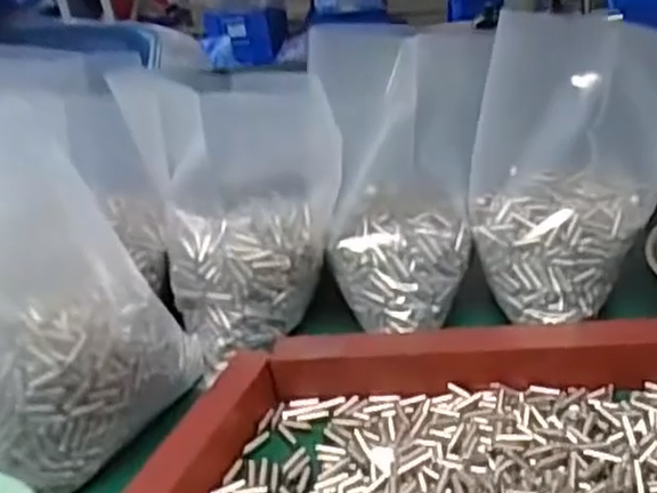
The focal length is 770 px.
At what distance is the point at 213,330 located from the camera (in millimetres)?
578

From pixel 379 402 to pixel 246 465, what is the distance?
93 mm

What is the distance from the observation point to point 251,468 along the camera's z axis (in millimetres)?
479

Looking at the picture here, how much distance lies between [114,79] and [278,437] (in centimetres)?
26.5

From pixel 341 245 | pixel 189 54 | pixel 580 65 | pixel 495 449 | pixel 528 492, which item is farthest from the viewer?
pixel 189 54

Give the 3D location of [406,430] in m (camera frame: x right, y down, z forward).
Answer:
(0.048, 0.113, 0.473)

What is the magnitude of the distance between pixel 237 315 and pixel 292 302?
1.62 inches

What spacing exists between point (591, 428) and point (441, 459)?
0.298ft

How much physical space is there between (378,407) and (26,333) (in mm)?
217

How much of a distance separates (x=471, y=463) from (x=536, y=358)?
0.116 metres

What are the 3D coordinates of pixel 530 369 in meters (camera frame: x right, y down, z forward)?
(0.136, 0.082, 0.506)

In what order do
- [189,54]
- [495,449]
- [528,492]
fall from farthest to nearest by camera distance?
[189,54], [495,449], [528,492]

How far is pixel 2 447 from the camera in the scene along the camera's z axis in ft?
1.522

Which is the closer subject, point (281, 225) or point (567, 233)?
point (567, 233)

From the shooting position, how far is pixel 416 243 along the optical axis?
21.48 inches

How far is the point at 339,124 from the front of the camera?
52.7cm

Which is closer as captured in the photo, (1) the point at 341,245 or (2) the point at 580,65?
(2) the point at 580,65

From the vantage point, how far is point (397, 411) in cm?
49.6

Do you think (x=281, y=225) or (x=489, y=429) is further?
(x=281, y=225)

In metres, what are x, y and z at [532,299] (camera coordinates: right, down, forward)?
(0.142, 0.037, 0.526)

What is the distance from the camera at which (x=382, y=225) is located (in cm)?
56.4

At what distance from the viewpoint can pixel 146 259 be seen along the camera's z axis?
58.3 centimetres

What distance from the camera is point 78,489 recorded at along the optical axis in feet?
1.611
